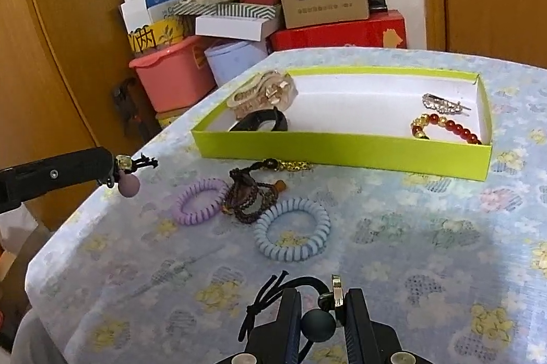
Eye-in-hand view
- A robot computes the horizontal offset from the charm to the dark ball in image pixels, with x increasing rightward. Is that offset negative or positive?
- Positive
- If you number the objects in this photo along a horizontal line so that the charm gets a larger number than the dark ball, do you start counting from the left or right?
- Right
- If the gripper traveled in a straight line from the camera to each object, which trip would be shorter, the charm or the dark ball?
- The dark ball
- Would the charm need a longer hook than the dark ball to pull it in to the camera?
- Yes
